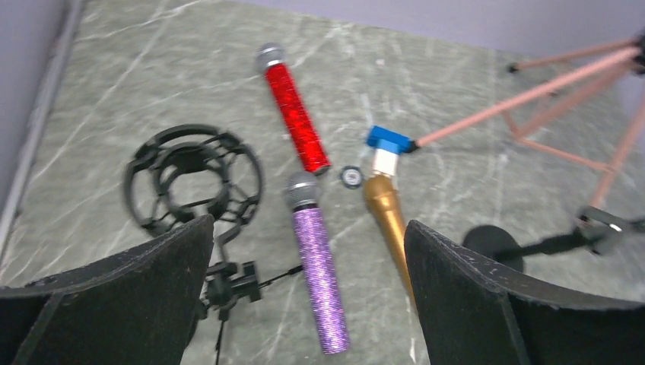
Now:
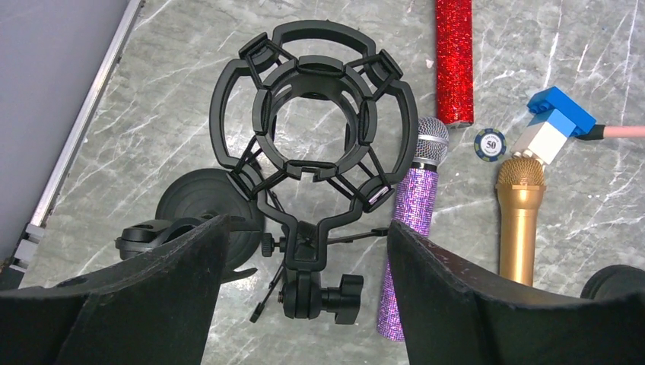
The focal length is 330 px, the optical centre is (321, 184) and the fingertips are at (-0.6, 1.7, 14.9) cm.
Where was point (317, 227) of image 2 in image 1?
[216, 241]
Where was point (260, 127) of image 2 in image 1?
[160, 191]
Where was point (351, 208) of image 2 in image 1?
[236, 227]
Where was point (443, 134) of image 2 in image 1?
[311, 179]
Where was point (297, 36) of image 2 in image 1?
[169, 138]
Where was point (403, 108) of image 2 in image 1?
[252, 160]
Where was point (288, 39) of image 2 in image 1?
[164, 141]
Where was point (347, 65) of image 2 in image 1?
[203, 143]
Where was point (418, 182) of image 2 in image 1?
[308, 220]
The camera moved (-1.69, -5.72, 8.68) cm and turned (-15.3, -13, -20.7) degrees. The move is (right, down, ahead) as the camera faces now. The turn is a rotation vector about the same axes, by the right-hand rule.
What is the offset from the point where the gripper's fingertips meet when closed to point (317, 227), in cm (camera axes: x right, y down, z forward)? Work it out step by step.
In image 1: (216, 241)
Lens distortion: small
Without the rotation = (216, 241) rotated by (15.3, 13, 20.7) degrees = (296, 127)
Disparity in y = 127 - 227 = -100 px
Pixels from centre = 127 - 184 = -57 px
Depth = (focal length · move down - pixels from centre · move ahead) / disparity = (330 · (-5.72) - (-57) · 8.68) / (-100) = (-1887.6 - (-494.76)) / (-100) = -1392.84 / (-100) = 13.9 cm
Right of the camera = (x - centre x) · depth / focal length = (317 - 321) · 13.9 / 330 = -0.2 cm
Down from the camera = (y - centre y) · depth / focal length = (227 - 184) · 13.9 / 330 = 1.8 cm
From the fingertips = (right, down, depth) - fingertips = (-0.2, 1.8, 13.9) - (-0.6, 1.7, 14.9) = (0.4, 0.1, -1.0) cm
Between the fingers? yes
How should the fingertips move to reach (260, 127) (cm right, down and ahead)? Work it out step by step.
In image 1: (160, 191)
Lens distortion: small
Without the rotation = (160, 191) rotated by (15.3, 13, 20.7) degrees = (261, 62)
Disparity in y = 62 - 127 = -65 px
Pixels from centre = 62 - 184 = -122 px
Depth = (focal length · move down - pixels from centre · move ahead) / disparity = (330 · (-5.72) - (-122) · 8.68) / (-65) = (-1887.6 - (-1058.96)) / (-65) = -828.64 / (-65) = 12.7 cm
Right of the camera = (x - centre x) · depth / focal length = (260 - 321) · 12.7 / 330 = -2.3 cm
Down from the camera = (y - centre y) · depth / focal length = (127 - 184) · 12.7 / 330 = -2.2 cm
From the fingertips = (right, down, depth) - fingertips = (-2.3, -2.2, 12.7) - (-0.6, 1.7, 14.9) = (-1.7, -3.9, -2.2) cm
Between the fingers? no
